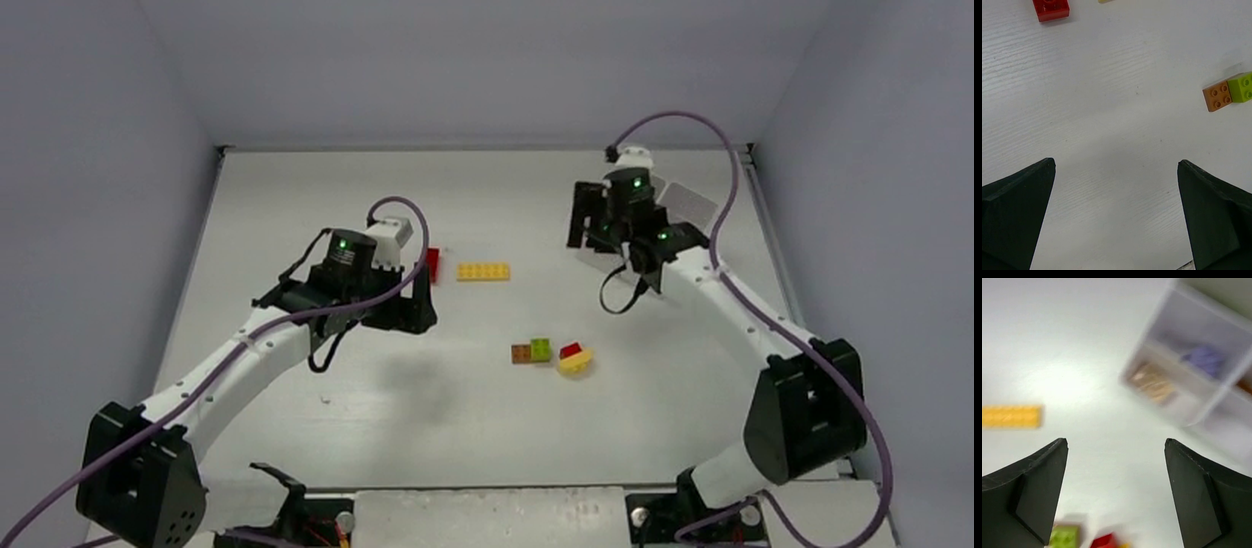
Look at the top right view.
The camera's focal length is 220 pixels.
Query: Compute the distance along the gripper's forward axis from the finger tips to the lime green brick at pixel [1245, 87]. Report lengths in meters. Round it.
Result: Projected onto the approach axis, the distance from the fingertips to the lime green brick at pixel [1245, 87] comes to 0.14m.
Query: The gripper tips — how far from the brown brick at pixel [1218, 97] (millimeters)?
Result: The separation between the fingertips and the brown brick at pixel [1218, 97] measures 205mm.
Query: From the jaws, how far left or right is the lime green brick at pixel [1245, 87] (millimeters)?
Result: Measured left/right from the fingertips, the lime green brick at pixel [1245, 87] sits 159mm right.
